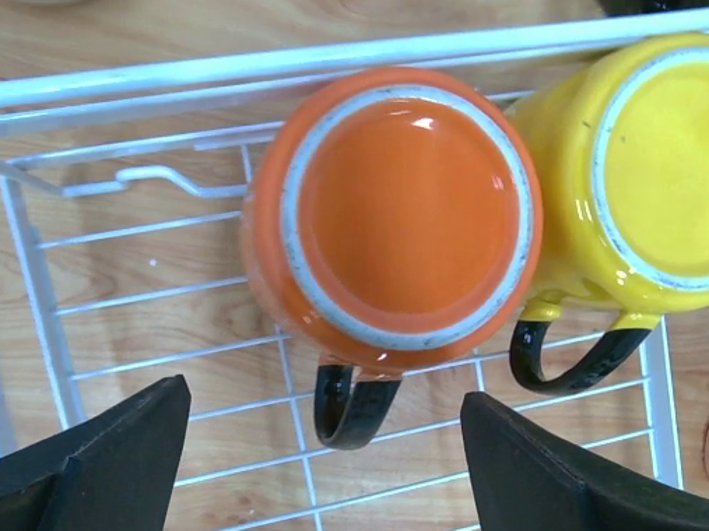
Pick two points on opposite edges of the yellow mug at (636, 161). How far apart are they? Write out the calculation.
Physical size ~ 9.0 cm
Endpoints: (636, 44), (636, 347)
Apparent size = 347 - 44 = 303 px
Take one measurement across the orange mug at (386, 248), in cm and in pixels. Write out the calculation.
Physical size ~ 7.7 cm
Endpoints: (283, 129), (473, 348)
Apparent size = sqrt((473 - 283)**2 + (348 - 129)**2) = 290 px
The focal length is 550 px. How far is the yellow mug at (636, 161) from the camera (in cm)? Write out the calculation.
Distance = focal length * physical size / apparent size = 550 * 9.0 / 303 = 16.3 cm
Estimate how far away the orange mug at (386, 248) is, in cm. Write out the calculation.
Distance = focal length * physical size / apparent size = 550 * 7.7 / 290 = 14.6 cm
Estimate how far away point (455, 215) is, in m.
0.145
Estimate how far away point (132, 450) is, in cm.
11.0
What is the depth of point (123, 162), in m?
0.252
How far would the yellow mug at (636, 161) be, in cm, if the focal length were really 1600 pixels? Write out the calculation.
Distance = focal length * physical size / apparent size = 1600 * 9.0 / 303 = 47.5 cm
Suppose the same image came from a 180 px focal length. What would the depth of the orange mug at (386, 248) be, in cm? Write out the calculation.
Distance = focal length * physical size / apparent size = 180 * 7.7 / 290 = 4.8 cm
